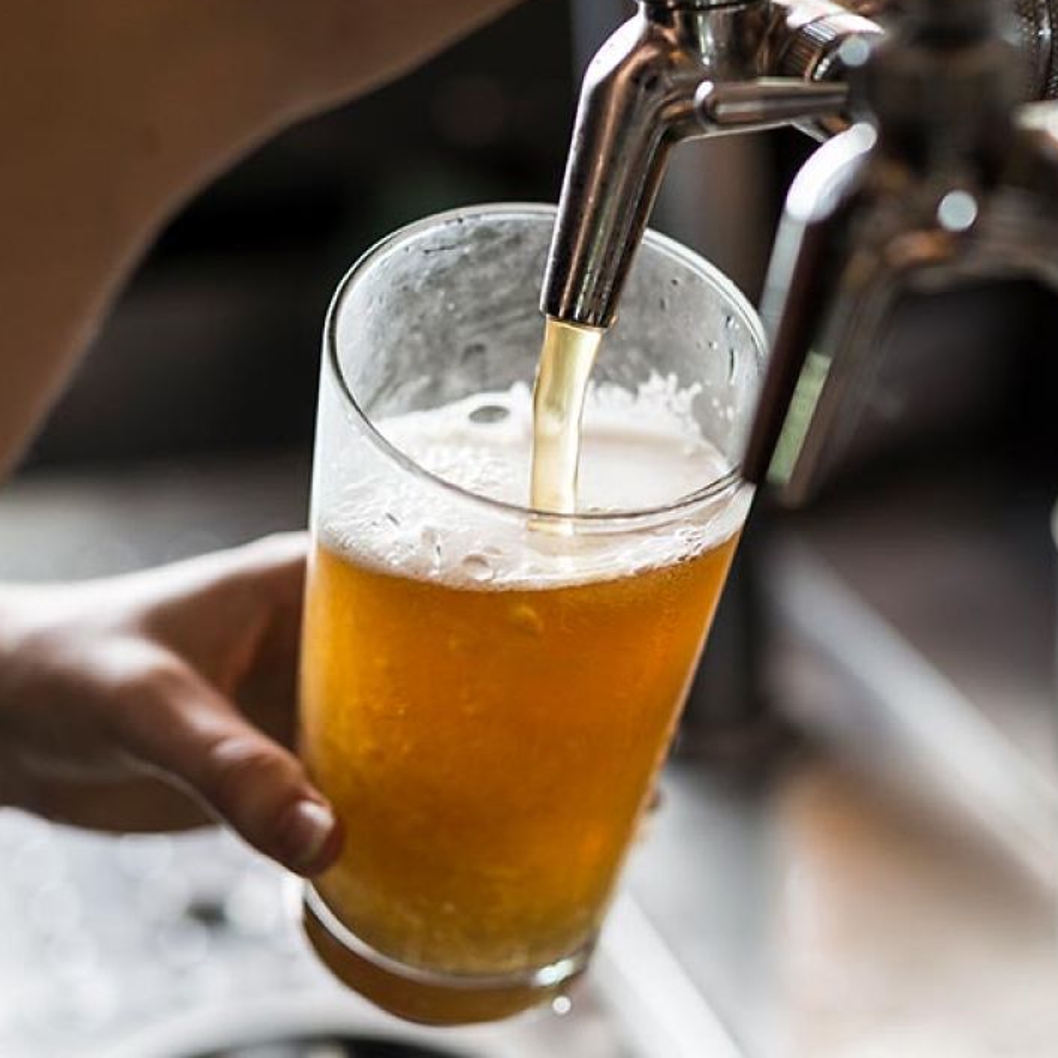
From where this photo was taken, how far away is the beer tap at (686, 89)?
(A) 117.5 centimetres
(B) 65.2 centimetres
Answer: (B) 65.2 centimetres
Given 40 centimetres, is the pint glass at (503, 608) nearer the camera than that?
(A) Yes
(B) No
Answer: (B) No
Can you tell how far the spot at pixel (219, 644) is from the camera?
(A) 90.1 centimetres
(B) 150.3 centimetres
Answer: (A) 90.1 centimetres
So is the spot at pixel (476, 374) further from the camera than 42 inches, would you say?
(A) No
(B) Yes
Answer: (A) No
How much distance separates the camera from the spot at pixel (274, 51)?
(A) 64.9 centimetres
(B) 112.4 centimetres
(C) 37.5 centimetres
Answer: (A) 64.9 centimetres
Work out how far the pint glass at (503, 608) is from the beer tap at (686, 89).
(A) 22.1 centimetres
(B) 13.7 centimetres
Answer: (B) 13.7 centimetres
